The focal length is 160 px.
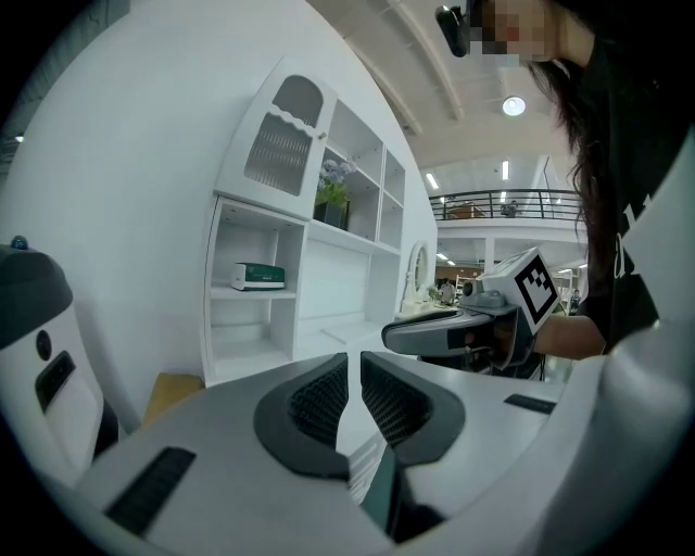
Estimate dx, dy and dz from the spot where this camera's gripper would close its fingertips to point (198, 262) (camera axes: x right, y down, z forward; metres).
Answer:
(-0.384, -0.086, 0.213)

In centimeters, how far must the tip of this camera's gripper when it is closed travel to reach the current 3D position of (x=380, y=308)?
106.5

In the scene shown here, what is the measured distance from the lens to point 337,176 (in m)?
0.558

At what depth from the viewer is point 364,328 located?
1.019 m

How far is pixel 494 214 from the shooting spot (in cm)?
345.1

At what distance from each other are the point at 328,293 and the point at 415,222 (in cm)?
144.9

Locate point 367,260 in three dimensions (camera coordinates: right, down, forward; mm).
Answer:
(134, -112, 1190)

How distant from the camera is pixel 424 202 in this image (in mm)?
2031

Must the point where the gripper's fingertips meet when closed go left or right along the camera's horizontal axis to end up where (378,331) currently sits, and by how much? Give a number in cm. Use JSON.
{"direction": "right", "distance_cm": 17.6}

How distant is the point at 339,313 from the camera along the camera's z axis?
1.028 m

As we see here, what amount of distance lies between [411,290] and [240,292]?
64.82 inches

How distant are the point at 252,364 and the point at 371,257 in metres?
0.971

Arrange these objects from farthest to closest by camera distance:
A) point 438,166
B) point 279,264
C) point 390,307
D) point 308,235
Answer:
point 438,166
point 390,307
point 308,235
point 279,264

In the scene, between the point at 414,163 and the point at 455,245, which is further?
the point at 455,245

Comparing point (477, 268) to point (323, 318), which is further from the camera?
point (477, 268)

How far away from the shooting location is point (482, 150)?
3.075m

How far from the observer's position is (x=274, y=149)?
404mm

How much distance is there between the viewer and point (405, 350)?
4.90 inches

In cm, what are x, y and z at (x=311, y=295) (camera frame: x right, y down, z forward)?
(-20.7, 11.2, 87.0)

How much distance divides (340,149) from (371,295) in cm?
102.7

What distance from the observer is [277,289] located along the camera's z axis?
54.0 centimetres

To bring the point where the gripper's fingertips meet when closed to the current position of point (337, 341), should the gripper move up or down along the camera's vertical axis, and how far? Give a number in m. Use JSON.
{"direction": "down", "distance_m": 0.291}

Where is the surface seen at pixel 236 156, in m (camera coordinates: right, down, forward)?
(-0.302, -0.318, 0.329)

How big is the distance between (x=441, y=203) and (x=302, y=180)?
4981 mm

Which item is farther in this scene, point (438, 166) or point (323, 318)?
point (438, 166)

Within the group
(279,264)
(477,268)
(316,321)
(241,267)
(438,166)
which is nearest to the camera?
(241,267)

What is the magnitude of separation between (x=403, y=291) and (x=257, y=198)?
1.570m
